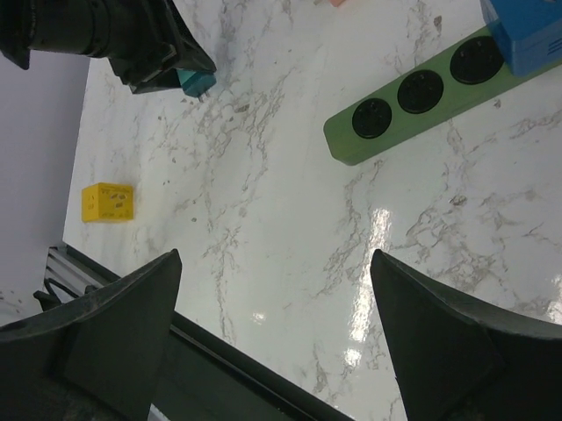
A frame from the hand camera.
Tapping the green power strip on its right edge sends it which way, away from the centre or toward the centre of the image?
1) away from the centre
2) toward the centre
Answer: 2
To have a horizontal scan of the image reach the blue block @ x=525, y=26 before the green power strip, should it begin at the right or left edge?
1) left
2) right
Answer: 2
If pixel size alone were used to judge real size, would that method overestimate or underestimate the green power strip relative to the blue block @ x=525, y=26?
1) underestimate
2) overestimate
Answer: 1
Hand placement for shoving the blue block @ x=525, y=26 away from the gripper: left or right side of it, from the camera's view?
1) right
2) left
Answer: 2
